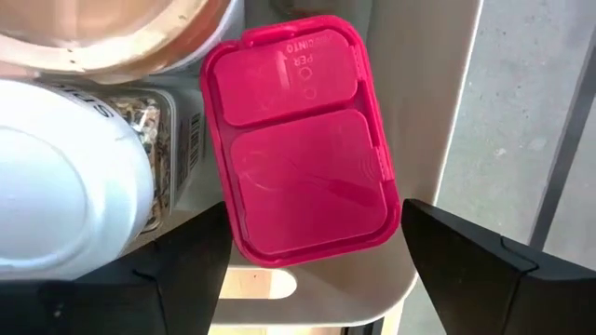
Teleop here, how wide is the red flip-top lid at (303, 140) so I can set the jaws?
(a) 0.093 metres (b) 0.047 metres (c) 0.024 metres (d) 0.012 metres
(b)
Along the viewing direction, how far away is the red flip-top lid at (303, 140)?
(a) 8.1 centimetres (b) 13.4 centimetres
(a)
